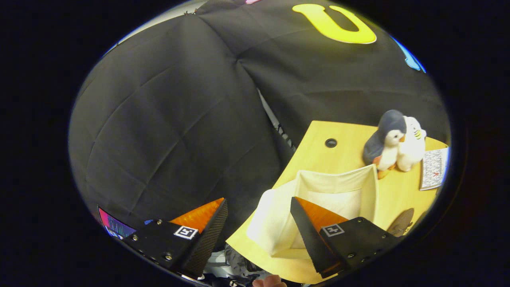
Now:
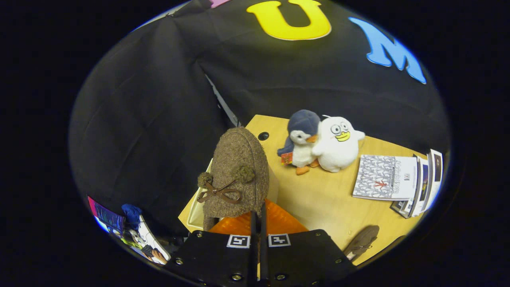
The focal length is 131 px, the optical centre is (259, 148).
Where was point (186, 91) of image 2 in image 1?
[231, 93]
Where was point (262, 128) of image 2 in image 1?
[326, 135]
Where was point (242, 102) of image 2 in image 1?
[295, 107]
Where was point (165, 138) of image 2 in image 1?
[206, 148]
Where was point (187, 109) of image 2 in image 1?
[233, 113]
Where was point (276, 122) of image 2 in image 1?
[339, 128]
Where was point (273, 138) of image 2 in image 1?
[343, 145]
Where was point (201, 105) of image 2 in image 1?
[248, 111]
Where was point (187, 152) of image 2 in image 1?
[232, 164]
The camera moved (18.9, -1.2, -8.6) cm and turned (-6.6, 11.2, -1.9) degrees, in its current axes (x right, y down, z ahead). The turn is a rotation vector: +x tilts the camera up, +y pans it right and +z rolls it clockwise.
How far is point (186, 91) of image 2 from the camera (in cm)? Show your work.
Same point in image 1: (231, 93)
Lens distortion: too large to triangulate
Estimated depth ≈ 63.4 cm
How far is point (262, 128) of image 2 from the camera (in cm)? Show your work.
Same point in image 1: (326, 135)
Lens distortion: too large to triangulate
Estimated depth ≈ 67.7 cm
